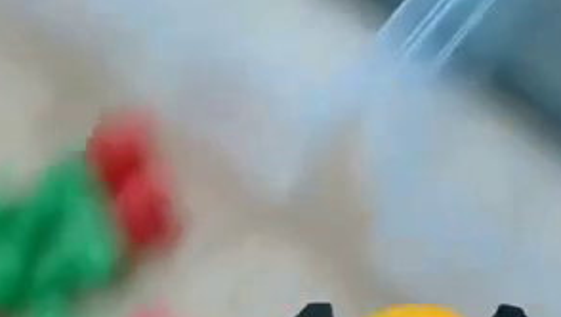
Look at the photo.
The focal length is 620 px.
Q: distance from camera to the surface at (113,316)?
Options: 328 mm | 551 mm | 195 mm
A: 328 mm
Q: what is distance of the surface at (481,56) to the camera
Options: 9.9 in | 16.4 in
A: 16.4 in
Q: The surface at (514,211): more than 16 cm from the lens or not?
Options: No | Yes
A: Yes
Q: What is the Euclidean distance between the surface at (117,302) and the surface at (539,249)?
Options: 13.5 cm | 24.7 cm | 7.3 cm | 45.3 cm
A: 24.7 cm
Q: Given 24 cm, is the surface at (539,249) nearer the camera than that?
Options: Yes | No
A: No
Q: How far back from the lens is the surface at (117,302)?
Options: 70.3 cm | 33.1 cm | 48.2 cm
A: 33.1 cm
